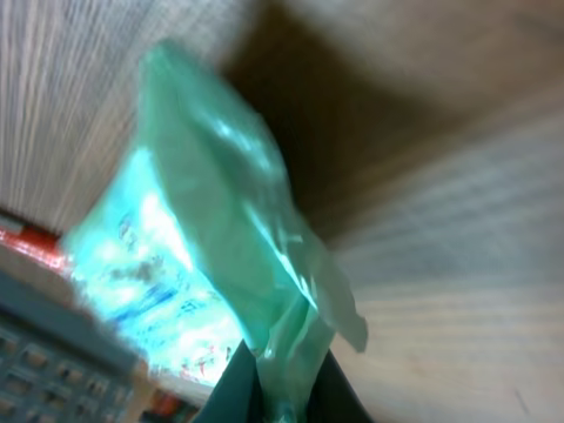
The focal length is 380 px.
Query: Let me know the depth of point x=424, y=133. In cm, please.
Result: 6.6 cm
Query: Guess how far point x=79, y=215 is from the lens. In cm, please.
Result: 16.4 cm
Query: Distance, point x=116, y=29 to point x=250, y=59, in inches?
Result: 1.1 in
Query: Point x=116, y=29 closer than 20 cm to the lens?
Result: Yes
